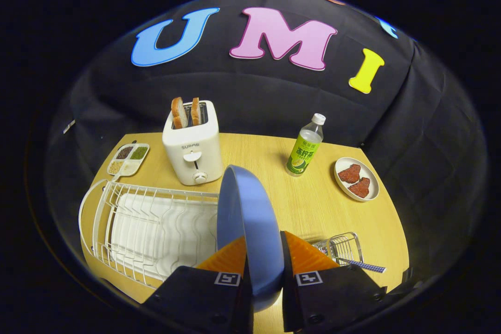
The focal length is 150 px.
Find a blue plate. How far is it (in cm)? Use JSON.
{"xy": [247, 218], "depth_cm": 9.9}
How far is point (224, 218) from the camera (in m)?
0.22
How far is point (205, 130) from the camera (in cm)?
25.9
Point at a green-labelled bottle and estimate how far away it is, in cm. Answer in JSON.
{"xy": [304, 147], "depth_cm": 35.2}
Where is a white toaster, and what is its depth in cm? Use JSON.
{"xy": [192, 148], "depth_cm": 25.1}
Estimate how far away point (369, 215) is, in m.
0.38
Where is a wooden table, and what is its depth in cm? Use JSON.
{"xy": [312, 204], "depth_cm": 38.1}
